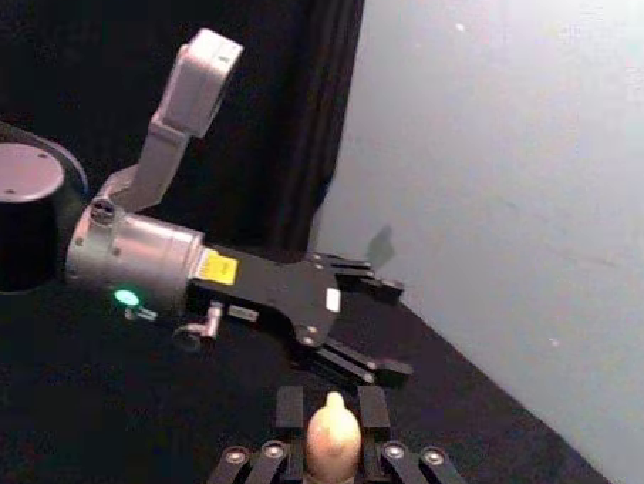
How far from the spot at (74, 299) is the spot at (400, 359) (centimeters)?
That's roughly 35.5 cm.

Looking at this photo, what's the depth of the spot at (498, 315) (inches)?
Depth: 24.8 in.

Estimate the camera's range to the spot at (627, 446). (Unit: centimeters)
About 48.7 cm from the camera.

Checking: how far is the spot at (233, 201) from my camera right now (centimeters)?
About 102.7 cm.

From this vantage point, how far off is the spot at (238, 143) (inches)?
Estimated at 39.1 in.

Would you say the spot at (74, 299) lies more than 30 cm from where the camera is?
Yes

